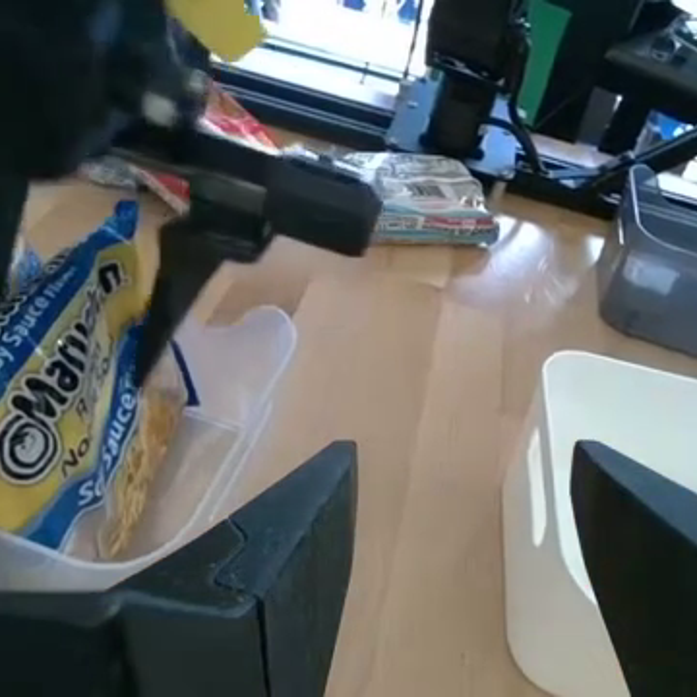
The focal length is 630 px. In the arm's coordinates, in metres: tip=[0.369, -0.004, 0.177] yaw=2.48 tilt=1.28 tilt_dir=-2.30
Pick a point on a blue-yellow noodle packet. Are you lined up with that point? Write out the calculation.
Blue-yellow noodle packet: at (31, 446)
Where the gripper would land if lowered straight down: below the image
Gap right in the image ~ -0.107 m
Gap up in the image ~ 0.058 m
Image right, in the arm's axes = (cos(yaw), sin(yaw)) = (cos(2.48), sin(2.48)) = (-0.789, 0.614)
Image up, in the arm's axes = (-sin(yaw), cos(yaw)) = (-0.614, -0.789)
Move = gap right * image right + gap up * image up = -0.107 * (-0.789, 0.614) + 0.058 * (-0.614, -0.789) = (0.049, -0.111) m
New position = tip + move = (0.369, -0.004) + (0.049, -0.111) = (0.418, -0.115) m
Distance to move = sqrt(0.049**2 + (-0.111)**2) = 0.121 m
Lined up (within 0.02 m)? 0.121 >= 0.02, so no
